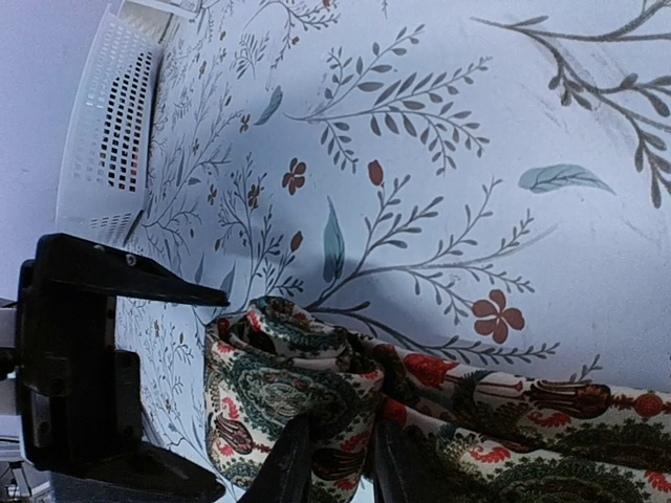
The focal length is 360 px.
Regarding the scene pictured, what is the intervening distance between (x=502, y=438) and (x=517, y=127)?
8.2 centimetres

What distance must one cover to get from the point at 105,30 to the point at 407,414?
0.53 m

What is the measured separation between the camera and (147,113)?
15.30 inches

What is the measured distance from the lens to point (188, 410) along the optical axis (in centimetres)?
25.4

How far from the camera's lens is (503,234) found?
0.09 metres

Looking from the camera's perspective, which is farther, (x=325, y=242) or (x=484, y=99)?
(x=325, y=242)

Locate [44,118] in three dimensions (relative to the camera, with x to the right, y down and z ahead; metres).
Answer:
(-0.555, -0.247, 0.489)

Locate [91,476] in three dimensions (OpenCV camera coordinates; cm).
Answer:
(-9.9, 9.2, 10.0)

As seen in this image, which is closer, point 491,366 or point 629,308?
point 629,308

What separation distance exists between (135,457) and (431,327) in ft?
0.49

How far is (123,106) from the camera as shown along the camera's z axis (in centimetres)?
35.7

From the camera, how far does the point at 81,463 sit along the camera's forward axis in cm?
10.9

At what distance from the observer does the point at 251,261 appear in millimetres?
180

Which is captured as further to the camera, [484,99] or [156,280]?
[156,280]

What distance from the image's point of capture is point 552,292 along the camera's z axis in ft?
0.25

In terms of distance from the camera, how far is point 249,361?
9.6 centimetres

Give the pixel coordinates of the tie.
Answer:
(305, 389)

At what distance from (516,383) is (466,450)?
24mm
